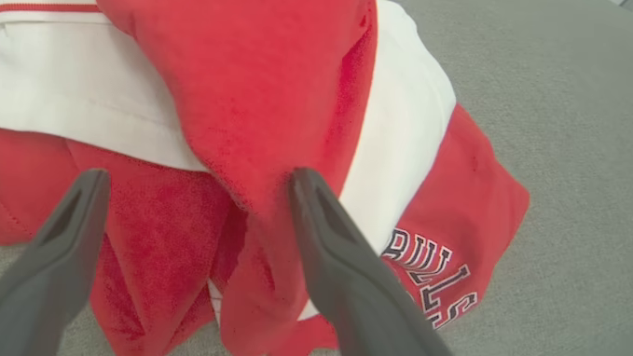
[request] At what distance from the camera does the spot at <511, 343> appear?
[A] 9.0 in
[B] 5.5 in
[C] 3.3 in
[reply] A
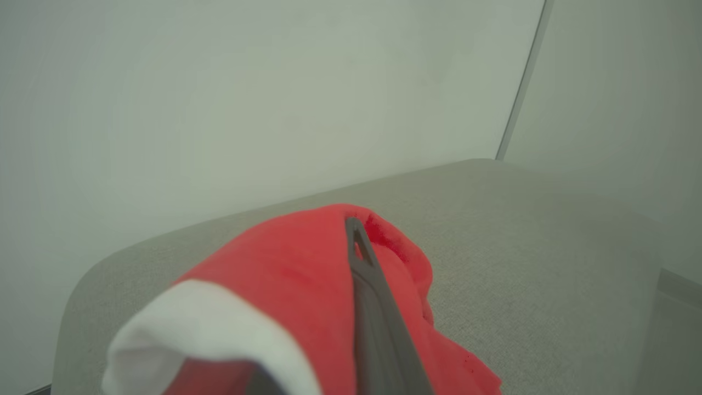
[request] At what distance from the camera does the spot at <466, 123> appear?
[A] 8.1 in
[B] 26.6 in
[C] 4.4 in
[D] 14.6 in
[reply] B
